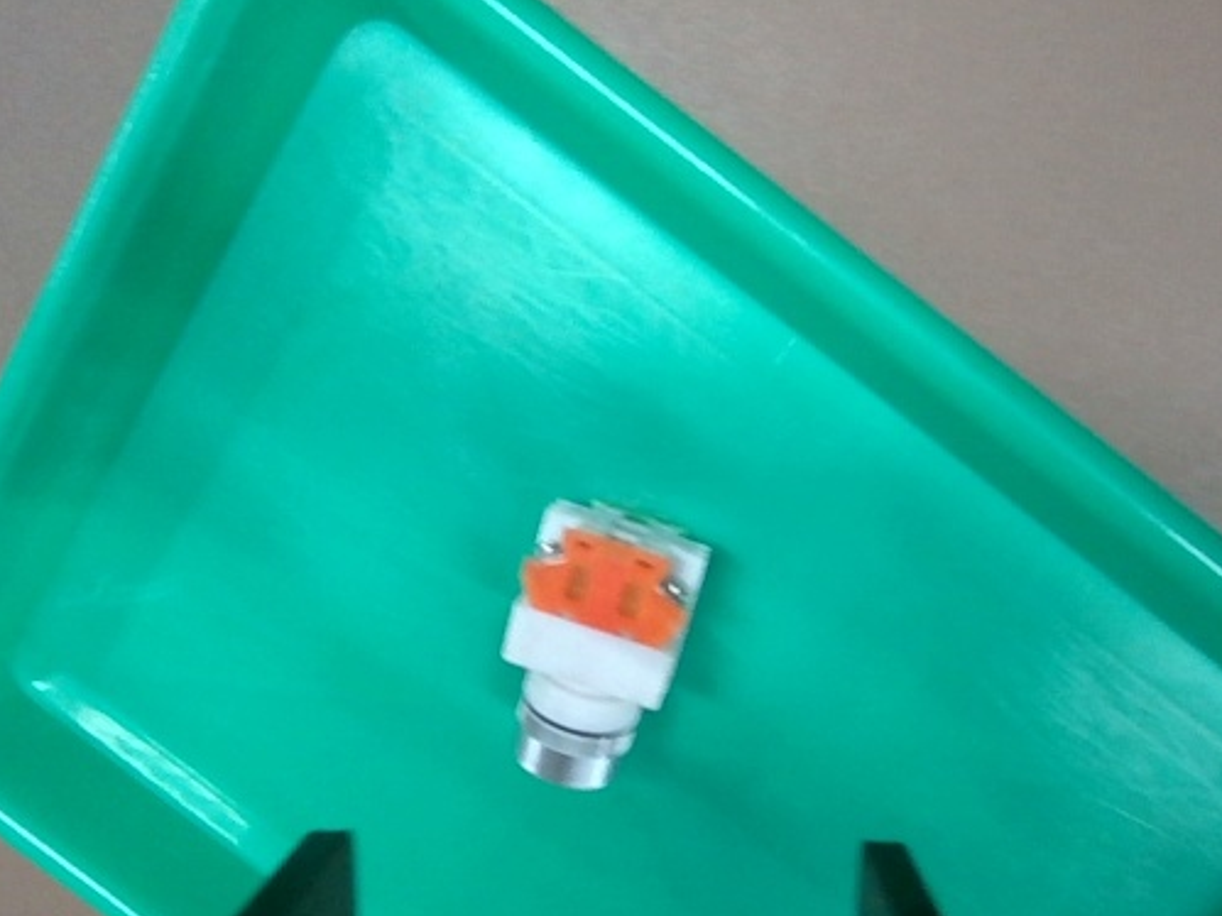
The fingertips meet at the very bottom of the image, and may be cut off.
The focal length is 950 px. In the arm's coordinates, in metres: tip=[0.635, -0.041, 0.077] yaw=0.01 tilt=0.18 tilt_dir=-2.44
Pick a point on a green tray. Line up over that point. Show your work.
Green tray: at (904, 684)
Spot straight below the gripper: (670, 723)
Gap right in the picture ≈ 0.057 m
Gap up in the picture ≈ 0.013 m
Picture right, in the arm's axes = (cos(yaw), sin(yaw)) = (cos(0.01), sin(0.01)) = (1.000, 0.010)
Picture up, in the arm's axes = (-sin(yaw), cos(yaw)) = (-0.010, 1.000)
Move = gap right × picture right + gap up × picture up = 0.057 × (1.000, 0.010) + 0.013 × (-0.010, 1.000) = (0.057, 0.014) m
New position = tip + move = (0.635, -0.041) + (0.057, 0.014) = (0.692, -0.027) m
Distance to move = √(0.057² + 0.014²) = 0.059 m
Lined up before the move (within 0.02 m)? 0.059 ≥ 0.02, so no
